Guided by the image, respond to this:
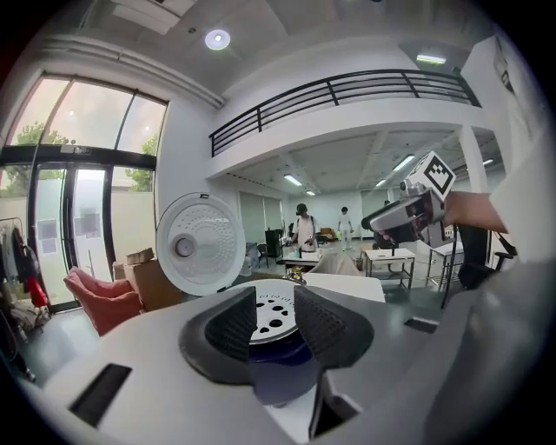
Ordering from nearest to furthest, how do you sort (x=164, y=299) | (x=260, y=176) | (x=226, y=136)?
1. (x=164, y=299)
2. (x=226, y=136)
3. (x=260, y=176)

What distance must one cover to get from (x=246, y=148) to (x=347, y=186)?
4348 mm

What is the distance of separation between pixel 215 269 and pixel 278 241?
4414 millimetres

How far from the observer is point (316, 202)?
566.4 cm

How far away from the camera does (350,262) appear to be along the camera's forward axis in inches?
42.61

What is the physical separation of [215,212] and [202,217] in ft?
0.137

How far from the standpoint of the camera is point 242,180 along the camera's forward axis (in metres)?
4.228

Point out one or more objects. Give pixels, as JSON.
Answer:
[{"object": "holed tray", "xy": [276, 321]}]

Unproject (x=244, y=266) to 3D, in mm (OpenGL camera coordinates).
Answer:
(-663, -1005, -2839)

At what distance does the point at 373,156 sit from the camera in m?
2.450

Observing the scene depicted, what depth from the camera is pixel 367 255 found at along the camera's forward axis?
1.742 metres

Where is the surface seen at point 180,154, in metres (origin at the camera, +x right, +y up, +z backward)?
(-2.145, 1.557, -2.433)

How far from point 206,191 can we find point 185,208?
3216 millimetres

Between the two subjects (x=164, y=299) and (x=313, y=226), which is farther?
(x=313, y=226)

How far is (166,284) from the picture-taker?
130.0 cm

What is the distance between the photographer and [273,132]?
206.1cm

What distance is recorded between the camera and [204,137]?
9.699ft

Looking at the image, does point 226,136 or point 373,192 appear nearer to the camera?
point 226,136
